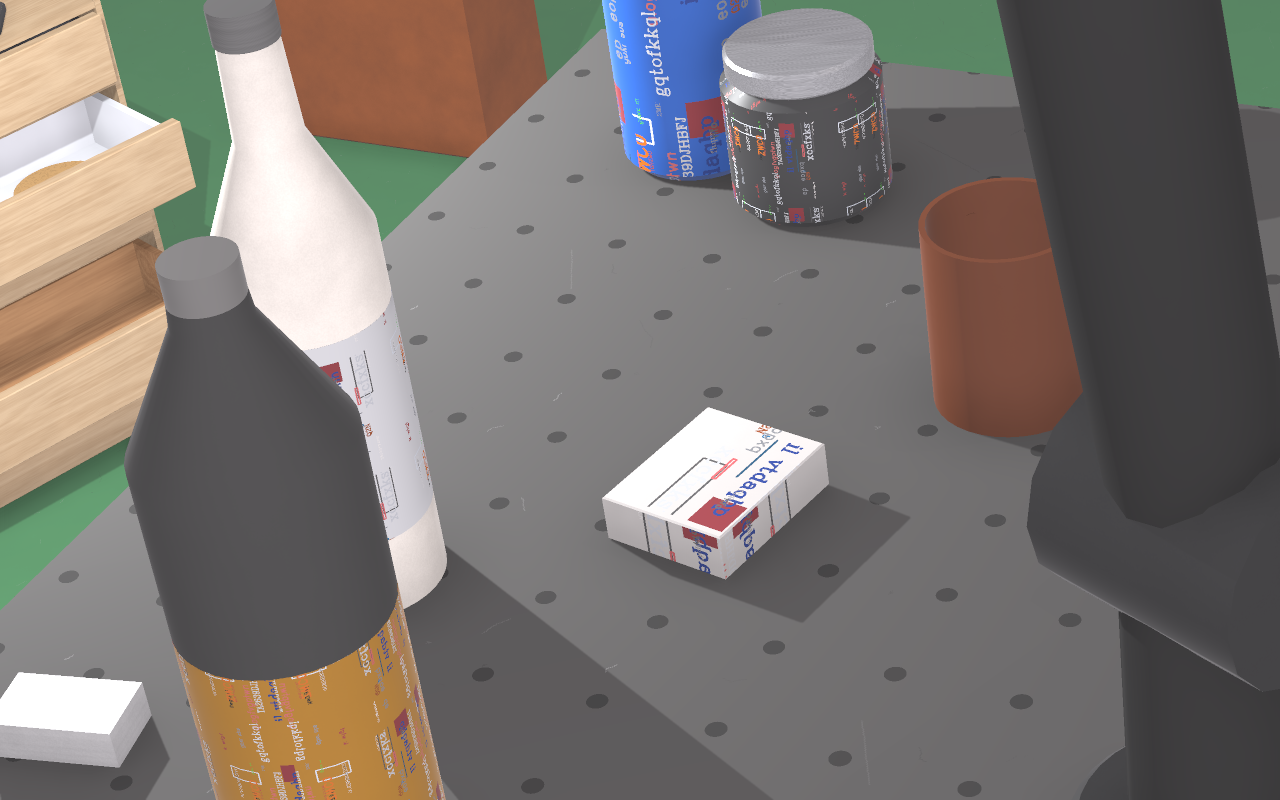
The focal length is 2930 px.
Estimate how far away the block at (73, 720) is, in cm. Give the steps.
Physical span ~ 4.0 cm
Opposite edges: (70, 762), (78, 677)
Apparent span = sqrt((78 - 70)**2 + (762 - 677)**2) = 85 px
Distance from the camera = focal length * physical span / apparent span = 2930 * 4.0 / 85 = 137.9 cm
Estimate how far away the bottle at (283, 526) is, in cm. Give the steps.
Physical span ~ 8.6 cm
Opposite edges: (149, 556), (379, 505)
Apparent span = sqrt((379 - 149)**2 + (556 - 505)**2) = 236 px
Distance from the camera = focal length * physical span / apparent span = 2930 * 8.6 / 236 = 106.8 cm
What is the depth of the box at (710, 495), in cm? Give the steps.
Physical span ~ 9.0 cm
Opposite edges: (649, 551), (781, 430)
Apparent span = sqrt((781 - 649)**2 + (551 - 430)**2) = 179 px
Distance from the camera = focal length * physical span / apparent span = 2930 * 9.0 / 179 = 147.3 cm
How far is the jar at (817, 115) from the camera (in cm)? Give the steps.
Physical span ~ 8.7 cm
Opposite edges: (725, 127), (885, 107)
Apparent span = sqrt((885 - 725)**2 + (127 - 107)**2) = 161 px
Distance from the camera = focal length * physical span / apparent span = 2930 * 8.7 / 161 = 158.3 cm
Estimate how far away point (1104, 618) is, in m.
1.292
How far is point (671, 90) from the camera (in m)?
1.628
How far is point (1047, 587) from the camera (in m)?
1.315
